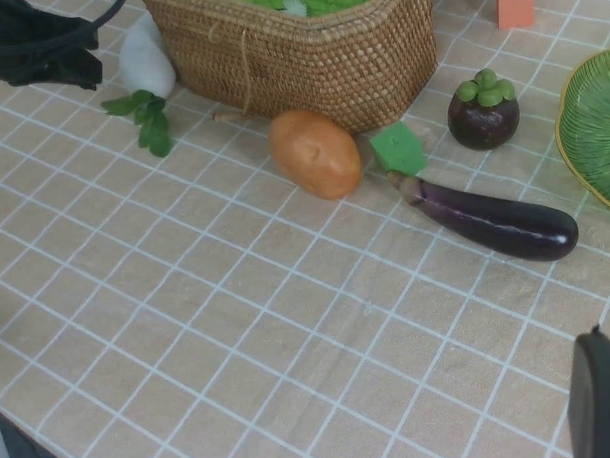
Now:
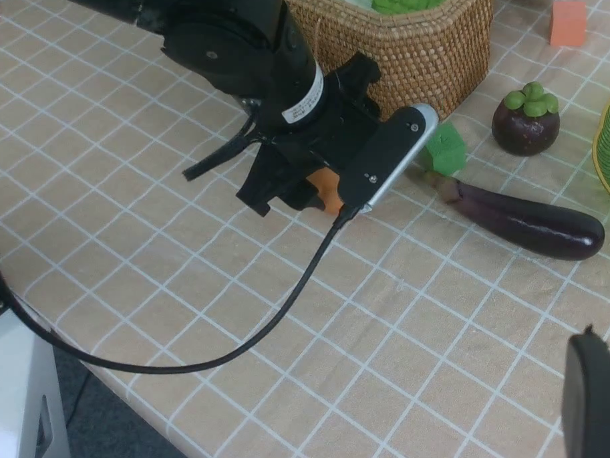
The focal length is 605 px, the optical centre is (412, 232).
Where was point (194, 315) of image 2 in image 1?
[146, 371]
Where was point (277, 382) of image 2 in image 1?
[243, 436]
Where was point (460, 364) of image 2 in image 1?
[441, 388]
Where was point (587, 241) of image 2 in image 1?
[561, 239]
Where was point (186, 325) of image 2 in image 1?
[139, 384]
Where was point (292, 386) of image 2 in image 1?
[260, 438]
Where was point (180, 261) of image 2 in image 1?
[127, 313]
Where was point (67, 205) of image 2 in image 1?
[3, 268]
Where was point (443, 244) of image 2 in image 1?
[410, 257]
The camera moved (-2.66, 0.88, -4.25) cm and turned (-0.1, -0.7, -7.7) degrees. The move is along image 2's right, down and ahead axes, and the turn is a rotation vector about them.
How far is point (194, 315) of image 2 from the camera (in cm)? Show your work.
Same point in image 1: (146, 371)
Lens distortion: small
With the camera's turn undone = (146, 371) rotated by (0.1, 0.7, 7.7) degrees = (139, 333)
Parallax in x = 139 - 194 = -55 px
Pixels from centre = 139 - 412 = -273 px
Depth = (focal length * move right - pixels from centre * move ahead) / parallax = (605 * (-2.66) - (-273) * (-4.25)) / (-55) = (-1609.3 - 1160.25) / (-55) = -2769.55 / (-55) = 50.4 cm
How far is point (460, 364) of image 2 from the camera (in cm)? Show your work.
Same point in image 1: (441, 388)
Lens distortion: small
With the camera's turn undone = (441, 388) rotated by (0.1, 0.7, 7.7) degrees = (427, 390)
Parallax in x = 427 - 460 = -33 px
Pixels from centre = 427 - 412 = 15 px
Depth = (focal length * move right - pixels from centre * move ahead) / parallax = (605 * (-2.66) - 15 * (-4.25)) / (-33) = (-1609.3 - (-63.75)) / (-33) = -1545.55 / (-33) = 46.8 cm
